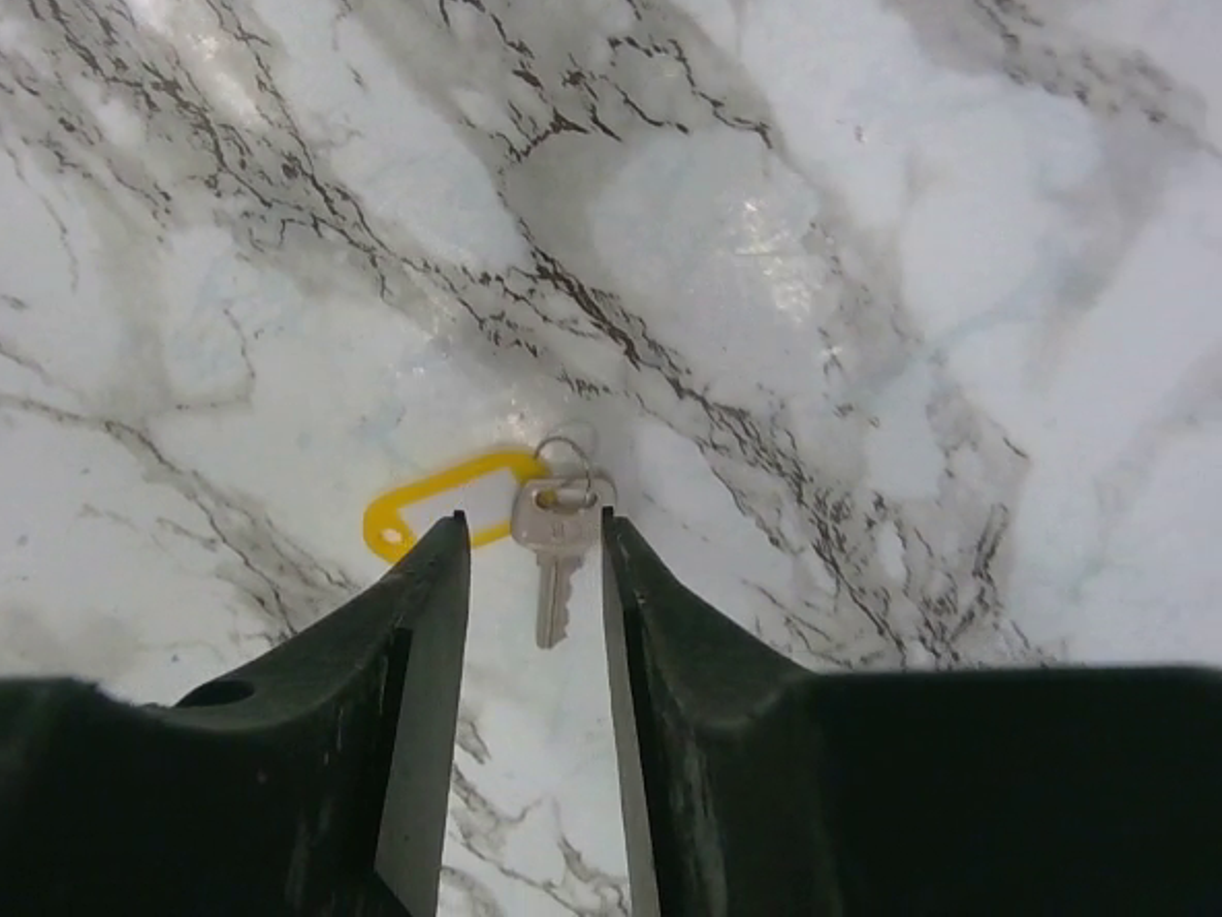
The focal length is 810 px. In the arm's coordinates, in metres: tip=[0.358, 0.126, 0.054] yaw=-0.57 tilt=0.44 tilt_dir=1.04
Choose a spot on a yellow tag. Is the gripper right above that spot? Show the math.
Yellow tag: at (389, 535)
Where the gripper would land: (543, 433)
Error right in the image ≈ -0.039 m
Error up in the image ≈ -0.028 m
Image right, in the arm's axes = (cos(yaw), sin(yaw)) = (cos(-0.57), sin(-0.57)) = (0.842, -0.540)
Image up, in the arm's axes = (-sin(yaw), cos(yaw)) = (0.540, 0.842)
Move = error right × image right + error up × image up = -0.039 × (0.842, -0.540) + (-0.028) × (0.540, 0.842) = (-0.048, -0.003) m
New position = tip + move = (0.358, 0.126) + (-0.048, -0.003) = (0.310, 0.123) m
Distance to move = √((-0.048)² + (-0.003)²) = 0.048 m
Lined up (within 0.02 m)? 0.048 ≥ 0.02, so no
